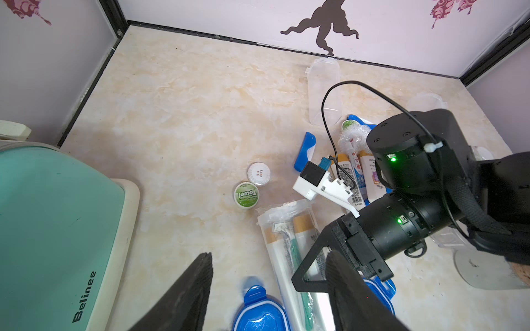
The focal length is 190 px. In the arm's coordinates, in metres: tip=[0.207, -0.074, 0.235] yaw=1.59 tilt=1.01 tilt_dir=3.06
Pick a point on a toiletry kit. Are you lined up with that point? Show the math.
Toiletry kit: pixel (303, 223)
Going straight down, the gripper lands at: (245, 271)
Gap right in the picture ~ 0.067 m
Gap up in the picture ~ 0.049 m
Picture right, in the arm's axes = (cos(yaw), sin(yaw)) = (cos(1.59), sin(1.59)) = (-0.019, 1.000)
Picture up, in the arm's axes = (-sin(yaw), cos(yaw)) = (-1.000, -0.019)
Move = gap right * picture right + gap up * picture up = 0.067 * (-0.019, 1.000) + 0.049 * (-1.000, -0.019) = (-0.050, 0.066) m
Target = tip + move = (0.207, -0.074) + (-0.050, 0.066) = (0.157, -0.008) m
Length of the move = sqrt((-0.050)**2 + 0.066**2) = 0.083 m
Lined up (within 0.02 m)? 0.083 >= 0.02, so no
